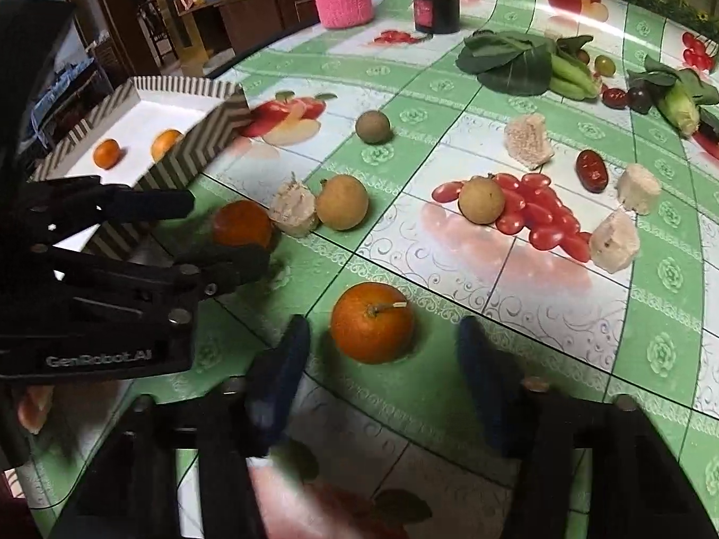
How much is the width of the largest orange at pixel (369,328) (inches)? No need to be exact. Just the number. 1
